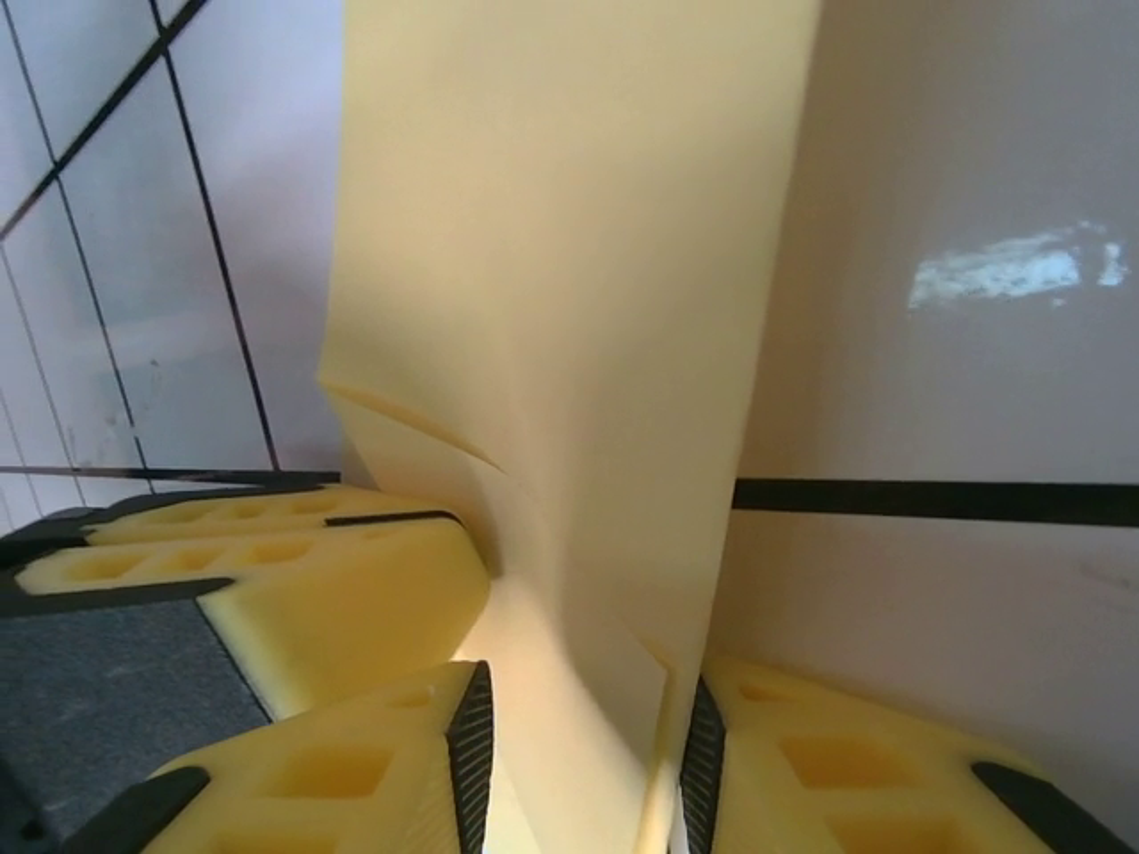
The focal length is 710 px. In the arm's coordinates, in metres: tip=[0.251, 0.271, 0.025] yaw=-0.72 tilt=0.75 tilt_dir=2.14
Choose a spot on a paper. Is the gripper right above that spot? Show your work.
Paper: pixel (566, 169)
Where the gripper would land: (623, 666)
Gap right in the picture ≈ -0.009 m
Gap up in the picture ≈ 0.066 m
Picture right, in the arm's axes = (cos(yaw), sin(yaw)) = (cos(-0.72), sin(-0.72)) = (0.752, -0.659)
Picture up, in the arm's axes = (-sin(yaw), cos(yaw)) = (0.659, 0.752)
Move = gap right · picture right + gap up · picture up = -0.009 · (0.752, -0.659) + 0.066 · (0.659, 0.752) = (0.037, 0.056) m
Target = tip + move = (0.251, 0.271) + (0.037, 0.056) = (0.288, 0.327) m
Distance to move = √(0.037² + 0.056²) = 0.067 m
Lined up (within 0.02 m)? 0.067 ≥ 0.02, so no
